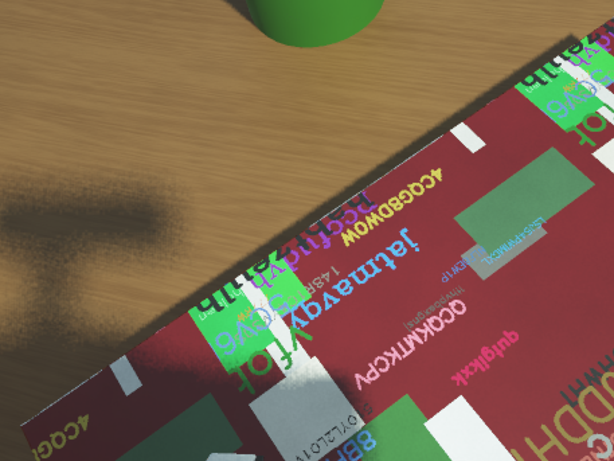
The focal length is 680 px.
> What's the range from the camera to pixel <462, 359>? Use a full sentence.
The estimated depth of pixel <462, 359> from the camera is 20.6 cm.
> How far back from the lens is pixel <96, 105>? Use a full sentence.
The depth of pixel <96, 105> is 31.8 cm.
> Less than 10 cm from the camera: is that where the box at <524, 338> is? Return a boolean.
False
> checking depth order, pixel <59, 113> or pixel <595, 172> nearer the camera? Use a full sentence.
The nearer to the camera, of pixel <59, 113> and pixel <595, 172>, is pixel <595, 172>.
